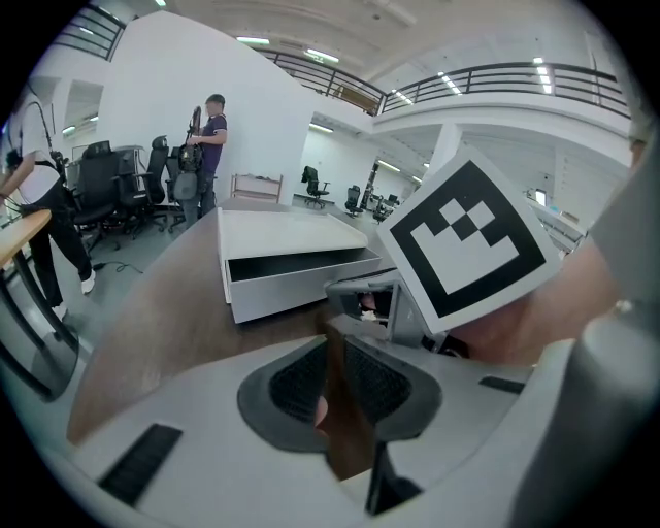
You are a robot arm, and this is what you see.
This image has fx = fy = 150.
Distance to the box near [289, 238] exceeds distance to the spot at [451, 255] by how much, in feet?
0.5
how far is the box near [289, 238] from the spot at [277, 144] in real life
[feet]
8.3
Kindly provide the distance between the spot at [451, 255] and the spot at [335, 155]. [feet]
18.0
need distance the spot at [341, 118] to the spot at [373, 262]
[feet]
14.8
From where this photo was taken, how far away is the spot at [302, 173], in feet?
14.7
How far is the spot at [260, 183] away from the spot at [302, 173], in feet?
9.6
